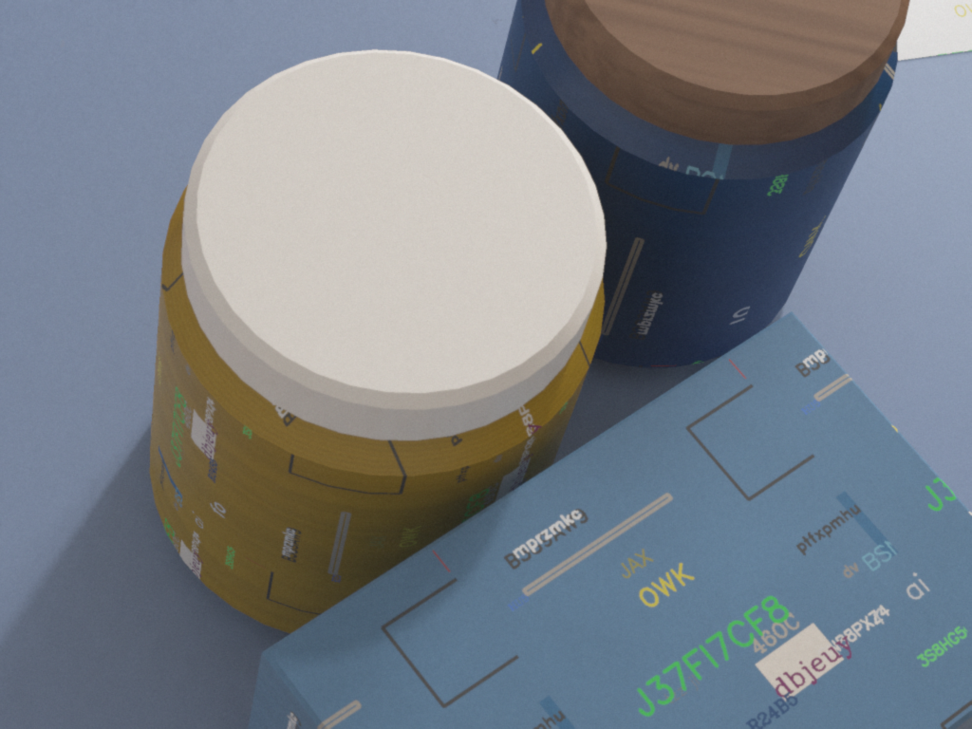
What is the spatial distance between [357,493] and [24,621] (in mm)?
91

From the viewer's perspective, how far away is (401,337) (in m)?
0.41

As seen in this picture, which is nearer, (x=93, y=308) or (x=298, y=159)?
(x=298, y=159)

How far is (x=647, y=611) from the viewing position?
1.369 feet

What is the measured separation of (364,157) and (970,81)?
20.6cm

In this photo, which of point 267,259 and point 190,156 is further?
point 190,156

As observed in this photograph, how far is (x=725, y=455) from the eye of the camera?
434 mm

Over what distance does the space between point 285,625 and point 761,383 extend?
0.346 ft

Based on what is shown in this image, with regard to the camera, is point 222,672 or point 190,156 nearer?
point 222,672

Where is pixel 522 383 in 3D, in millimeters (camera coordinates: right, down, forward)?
(6, 3, 412)

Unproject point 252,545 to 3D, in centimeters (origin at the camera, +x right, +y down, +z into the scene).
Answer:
(-4.3, 3.3, 45.5)

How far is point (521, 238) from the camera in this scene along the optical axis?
42.2cm

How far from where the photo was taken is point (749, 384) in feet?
1.45

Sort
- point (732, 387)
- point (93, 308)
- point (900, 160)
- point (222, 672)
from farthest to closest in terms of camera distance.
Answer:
point (900, 160), point (93, 308), point (222, 672), point (732, 387)

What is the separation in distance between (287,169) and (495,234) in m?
0.04

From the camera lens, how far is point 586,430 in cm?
51.9

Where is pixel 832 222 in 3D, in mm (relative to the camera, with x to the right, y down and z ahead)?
(77, -32, 554)

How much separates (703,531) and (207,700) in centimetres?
11.1

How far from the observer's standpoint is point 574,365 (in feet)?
1.42

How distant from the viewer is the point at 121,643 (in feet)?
1.58

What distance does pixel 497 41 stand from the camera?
565mm

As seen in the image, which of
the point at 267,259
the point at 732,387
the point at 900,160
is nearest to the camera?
the point at 267,259

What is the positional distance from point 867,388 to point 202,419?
167 millimetres
